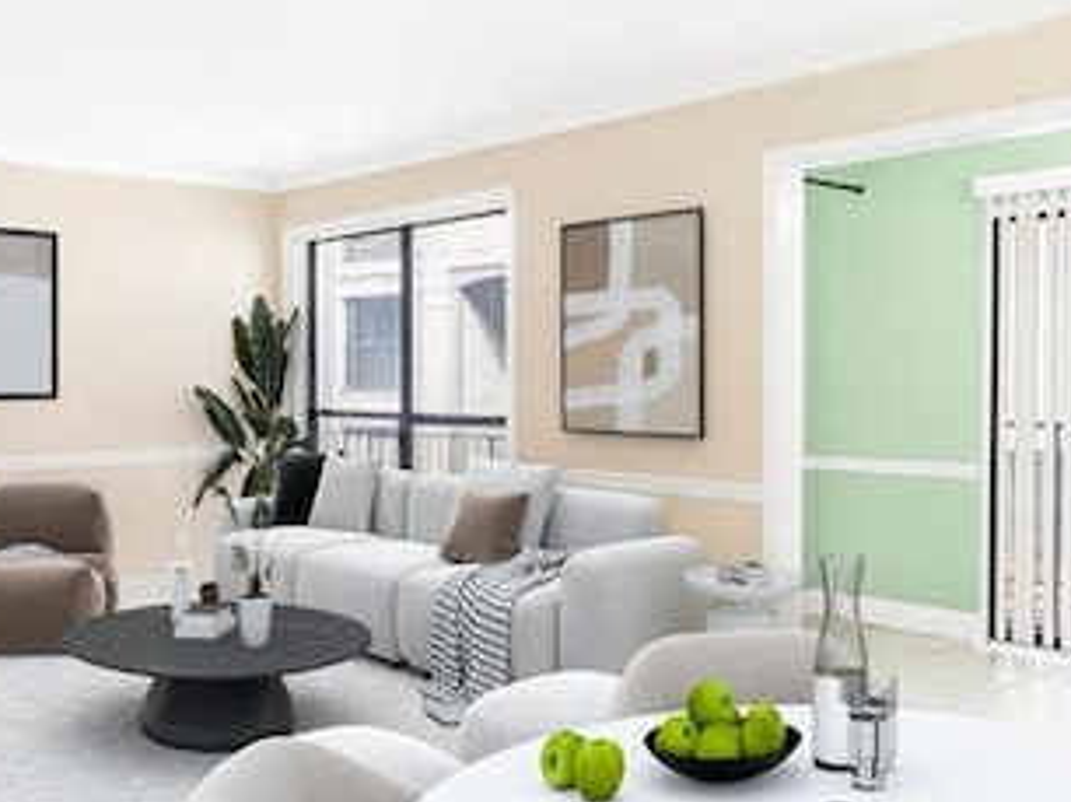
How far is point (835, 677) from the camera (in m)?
1.851
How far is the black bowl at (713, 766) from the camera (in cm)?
173.1
